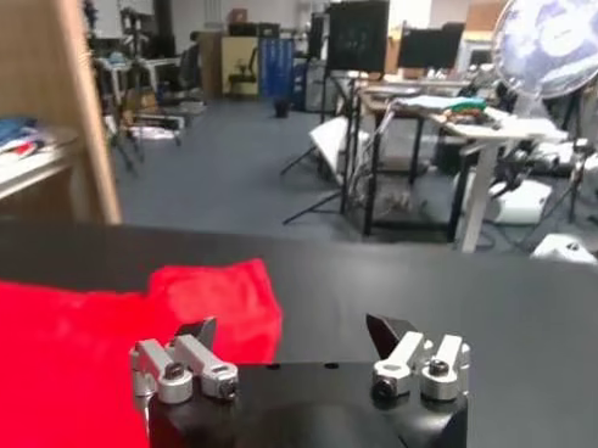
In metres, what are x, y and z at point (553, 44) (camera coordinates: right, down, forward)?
(0.805, -0.569, 1.321)

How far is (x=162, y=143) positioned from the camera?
172.32 inches

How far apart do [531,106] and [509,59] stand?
0.799 ft

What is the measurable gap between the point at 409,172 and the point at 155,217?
210.4 cm

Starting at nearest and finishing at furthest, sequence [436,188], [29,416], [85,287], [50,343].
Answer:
[29,416], [50,343], [85,287], [436,188]

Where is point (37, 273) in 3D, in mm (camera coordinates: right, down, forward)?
(-360, 68, 526)

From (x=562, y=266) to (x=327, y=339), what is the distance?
38.3cm

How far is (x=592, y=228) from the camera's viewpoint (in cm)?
264.1

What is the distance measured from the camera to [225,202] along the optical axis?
9.550 feet

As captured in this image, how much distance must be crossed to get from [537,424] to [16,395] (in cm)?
46.2

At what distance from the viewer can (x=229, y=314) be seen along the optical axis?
0.455 m

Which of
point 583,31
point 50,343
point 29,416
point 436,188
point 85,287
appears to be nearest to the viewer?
point 29,416

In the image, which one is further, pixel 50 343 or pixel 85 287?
pixel 85 287

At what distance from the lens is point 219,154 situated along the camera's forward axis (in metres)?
4.047

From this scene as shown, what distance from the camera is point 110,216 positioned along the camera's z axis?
119.3 cm

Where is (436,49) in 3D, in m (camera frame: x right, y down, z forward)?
(1.167, -1.490, 3.504)

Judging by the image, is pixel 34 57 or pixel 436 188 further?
pixel 436 188

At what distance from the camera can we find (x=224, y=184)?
10.662 feet

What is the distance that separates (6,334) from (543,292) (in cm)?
64.4

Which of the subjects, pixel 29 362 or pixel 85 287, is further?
pixel 85 287

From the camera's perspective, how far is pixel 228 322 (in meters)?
0.444

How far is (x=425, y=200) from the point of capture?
3.056 meters

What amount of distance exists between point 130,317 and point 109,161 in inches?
33.78
